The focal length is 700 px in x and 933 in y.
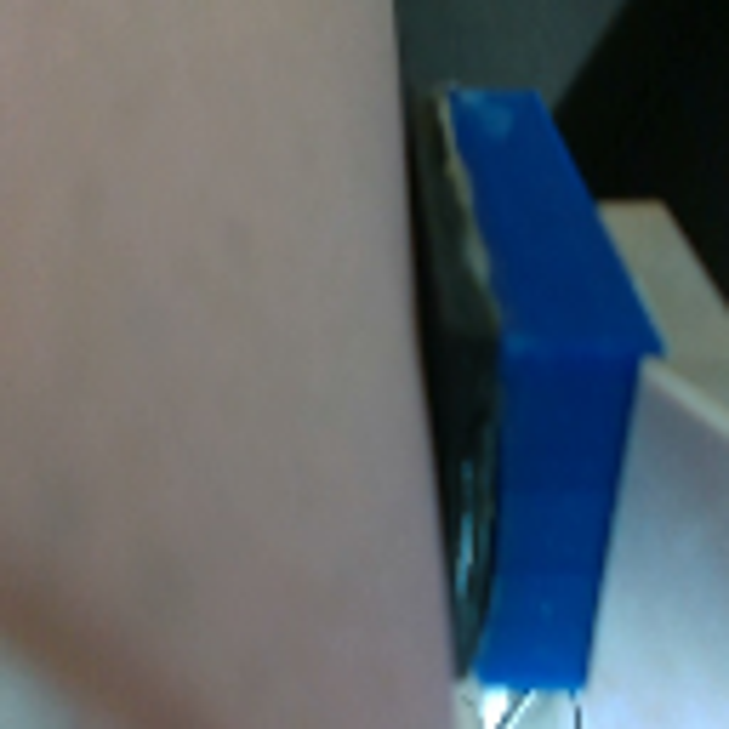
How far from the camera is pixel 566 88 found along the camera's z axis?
0.443m

